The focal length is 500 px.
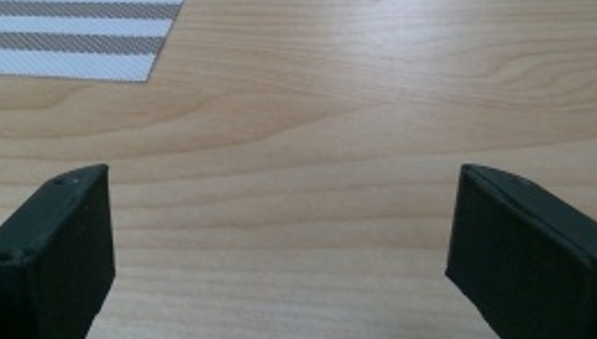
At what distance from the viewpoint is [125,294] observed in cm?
13.0

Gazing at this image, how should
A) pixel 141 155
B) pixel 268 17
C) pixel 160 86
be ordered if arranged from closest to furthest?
pixel 141 155 → pixel 160 86 → pixel 268 17

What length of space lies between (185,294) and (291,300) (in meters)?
0.03

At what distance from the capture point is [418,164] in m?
0.16

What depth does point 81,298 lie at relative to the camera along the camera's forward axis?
0.252 feet

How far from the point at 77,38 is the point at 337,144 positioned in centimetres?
11.9

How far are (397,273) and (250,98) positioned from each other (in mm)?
78

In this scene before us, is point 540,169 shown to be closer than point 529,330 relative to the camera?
No

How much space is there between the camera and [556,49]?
0.609ft

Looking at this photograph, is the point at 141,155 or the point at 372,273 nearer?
the point at 372,273

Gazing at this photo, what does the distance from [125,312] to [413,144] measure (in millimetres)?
98

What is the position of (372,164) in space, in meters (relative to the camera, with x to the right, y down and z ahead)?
(0.022, -0.001, 0.156)

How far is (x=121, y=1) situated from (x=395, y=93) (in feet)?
0.41

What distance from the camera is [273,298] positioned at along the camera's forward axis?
0.426 feet

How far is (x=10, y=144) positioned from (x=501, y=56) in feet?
0.57

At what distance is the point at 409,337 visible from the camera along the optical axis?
4.88 inches

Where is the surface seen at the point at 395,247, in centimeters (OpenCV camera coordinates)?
(2.5, 2.1, 13.8)

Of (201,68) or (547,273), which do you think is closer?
(547,273)

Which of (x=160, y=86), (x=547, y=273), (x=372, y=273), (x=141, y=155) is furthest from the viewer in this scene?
(x=160, y=86)

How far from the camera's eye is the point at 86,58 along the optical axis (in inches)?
7.46

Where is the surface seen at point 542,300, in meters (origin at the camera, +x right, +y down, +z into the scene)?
(0.035, 0.019, 0.077)

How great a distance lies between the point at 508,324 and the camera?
0.09 meters

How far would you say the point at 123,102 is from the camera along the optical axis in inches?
6.87
